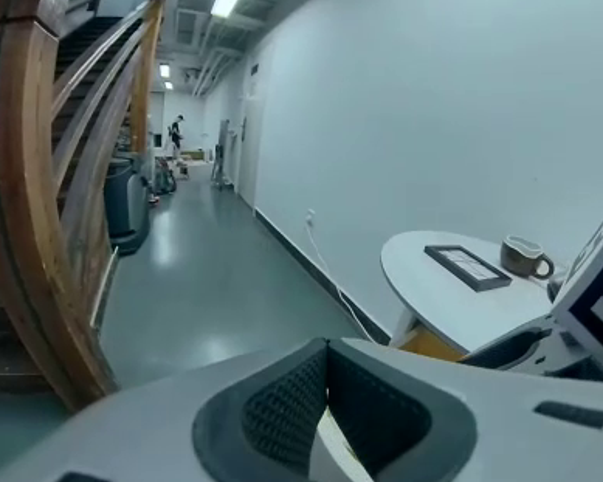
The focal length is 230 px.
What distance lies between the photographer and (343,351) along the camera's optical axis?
0.094m

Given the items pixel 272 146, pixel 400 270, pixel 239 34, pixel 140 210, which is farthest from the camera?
pixel 239 34

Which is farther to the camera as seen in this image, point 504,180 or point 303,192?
point 303,192

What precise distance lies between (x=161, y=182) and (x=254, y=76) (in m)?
1.921

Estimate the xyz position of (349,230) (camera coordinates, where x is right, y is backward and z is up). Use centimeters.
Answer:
(27.1, -130.2, 6.1)

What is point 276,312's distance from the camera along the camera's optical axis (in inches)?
52.82

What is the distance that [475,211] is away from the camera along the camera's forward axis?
0.686m

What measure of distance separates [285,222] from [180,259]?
902mm

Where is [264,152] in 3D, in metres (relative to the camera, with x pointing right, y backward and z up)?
(-0.405, -2.382, 0.935)

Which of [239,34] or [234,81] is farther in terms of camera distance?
[234,81]

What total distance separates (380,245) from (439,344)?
744 millimetres

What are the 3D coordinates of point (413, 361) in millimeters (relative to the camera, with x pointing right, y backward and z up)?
(42, -79, -47)

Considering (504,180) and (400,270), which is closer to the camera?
(400,270)

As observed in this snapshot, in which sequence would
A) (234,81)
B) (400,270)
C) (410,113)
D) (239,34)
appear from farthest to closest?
(234,81)
(239,34)
(410,113)
(400,270)

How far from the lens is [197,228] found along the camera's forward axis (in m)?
2.223

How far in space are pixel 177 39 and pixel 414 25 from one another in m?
3.827

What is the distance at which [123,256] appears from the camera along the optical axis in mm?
1540

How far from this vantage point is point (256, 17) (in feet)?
7.260

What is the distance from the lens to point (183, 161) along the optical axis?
12.008 feet

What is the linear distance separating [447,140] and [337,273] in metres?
0.978

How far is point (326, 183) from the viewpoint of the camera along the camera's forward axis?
4.796ft

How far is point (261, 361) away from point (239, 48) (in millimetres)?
4414

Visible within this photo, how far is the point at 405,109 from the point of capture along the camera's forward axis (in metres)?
0.877
